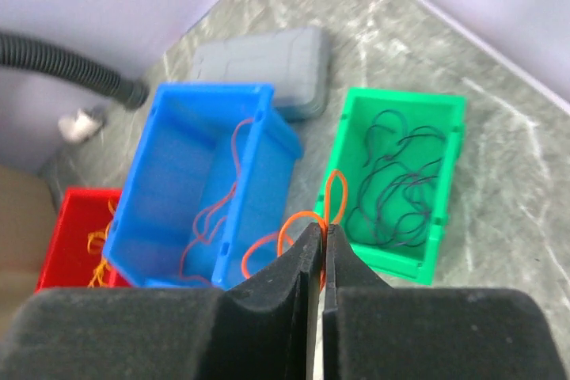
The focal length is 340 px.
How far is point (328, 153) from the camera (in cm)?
44.0
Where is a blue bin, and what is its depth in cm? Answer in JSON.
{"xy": [183, 169], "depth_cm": 43.8}
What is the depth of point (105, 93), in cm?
52.2
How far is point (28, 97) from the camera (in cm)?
51.6
